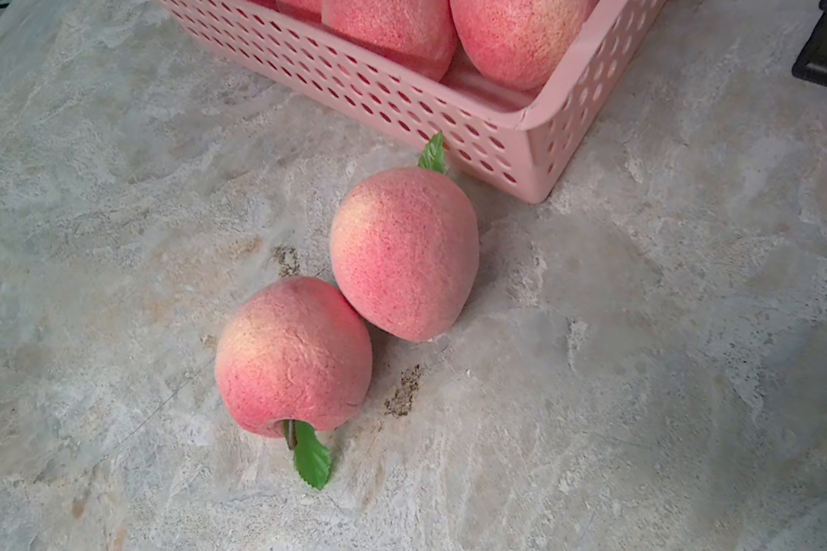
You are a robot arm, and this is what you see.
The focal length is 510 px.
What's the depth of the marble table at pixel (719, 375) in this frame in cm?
23.0 centimeters
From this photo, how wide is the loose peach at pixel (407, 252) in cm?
7.2 centimeters
